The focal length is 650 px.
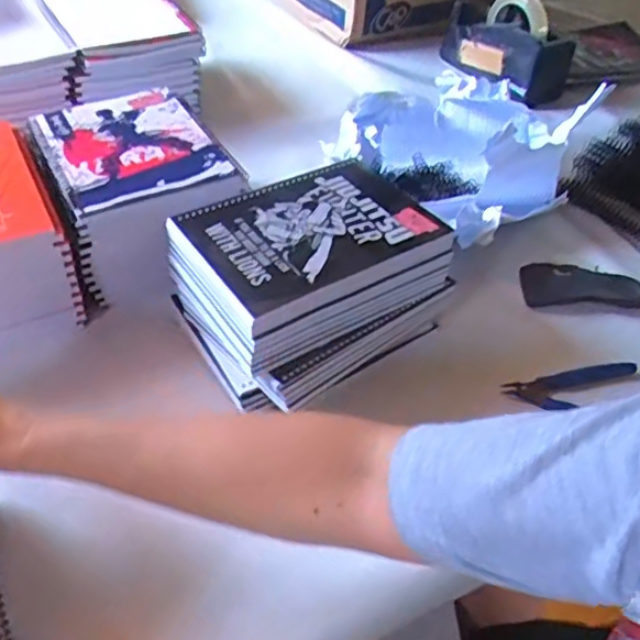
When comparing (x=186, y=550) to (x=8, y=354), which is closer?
(x=186, y=550)

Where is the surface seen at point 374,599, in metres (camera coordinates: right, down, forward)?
(0.039, 0.200, 0.462)

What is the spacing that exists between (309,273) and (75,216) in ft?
0.682

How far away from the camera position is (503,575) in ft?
0.975

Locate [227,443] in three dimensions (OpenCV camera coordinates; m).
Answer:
(-0.051, 0.068, 0.357)

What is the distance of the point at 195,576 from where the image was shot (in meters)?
0.457

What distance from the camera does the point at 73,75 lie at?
76.2 cm

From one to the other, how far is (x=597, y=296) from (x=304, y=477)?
0.413 metres

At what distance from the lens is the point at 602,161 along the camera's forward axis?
783 mm

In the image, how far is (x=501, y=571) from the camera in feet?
0.970

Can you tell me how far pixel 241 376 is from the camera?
1.736 feet

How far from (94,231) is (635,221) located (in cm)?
57.6

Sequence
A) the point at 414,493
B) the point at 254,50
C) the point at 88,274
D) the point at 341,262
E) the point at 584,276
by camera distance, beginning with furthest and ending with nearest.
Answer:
the point at 254,50
the point at 584,276
the point at 88,274
the point at 341,262
the point at 414,493

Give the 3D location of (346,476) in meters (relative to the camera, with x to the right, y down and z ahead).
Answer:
(0.014, 0.083, 0.342)

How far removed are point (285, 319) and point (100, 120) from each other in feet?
1.046

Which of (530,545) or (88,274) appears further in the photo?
(88,274)

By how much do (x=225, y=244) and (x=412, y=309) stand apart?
0.557 ft

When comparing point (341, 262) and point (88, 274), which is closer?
point (341, 262)

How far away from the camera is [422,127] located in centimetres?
74.6

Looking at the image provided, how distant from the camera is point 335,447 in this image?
0.346 meters

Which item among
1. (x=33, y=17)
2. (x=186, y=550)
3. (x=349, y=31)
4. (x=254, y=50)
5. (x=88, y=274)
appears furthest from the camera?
(x=254, y=50)

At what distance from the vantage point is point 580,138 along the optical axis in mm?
745

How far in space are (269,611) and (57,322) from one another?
1.016ft
